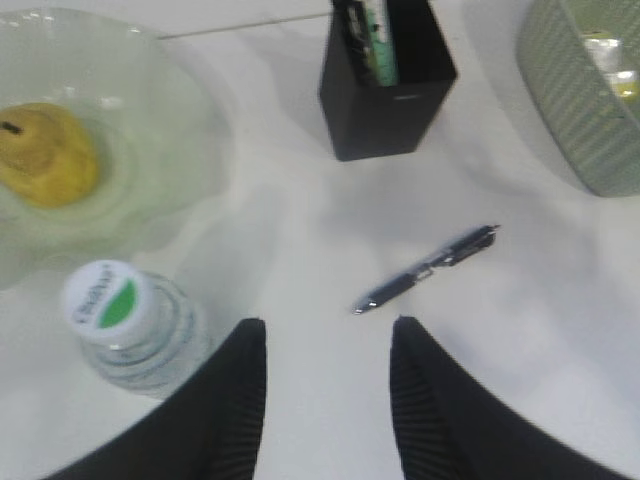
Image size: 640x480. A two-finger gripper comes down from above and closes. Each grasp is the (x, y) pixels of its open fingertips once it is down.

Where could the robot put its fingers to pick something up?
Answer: [[416, 250], [440, 286]]

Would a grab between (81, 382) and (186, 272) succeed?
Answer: Yes

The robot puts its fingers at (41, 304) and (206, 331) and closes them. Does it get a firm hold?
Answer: Yes

